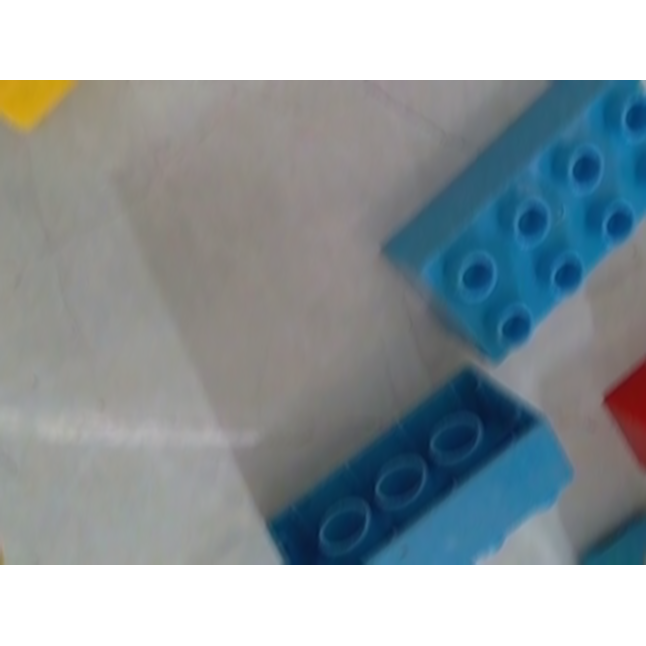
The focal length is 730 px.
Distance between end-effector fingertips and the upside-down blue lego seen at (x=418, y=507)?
About 7.0 cm
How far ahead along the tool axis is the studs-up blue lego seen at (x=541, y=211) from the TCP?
About 7.1 cm
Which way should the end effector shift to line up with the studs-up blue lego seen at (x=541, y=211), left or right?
Right
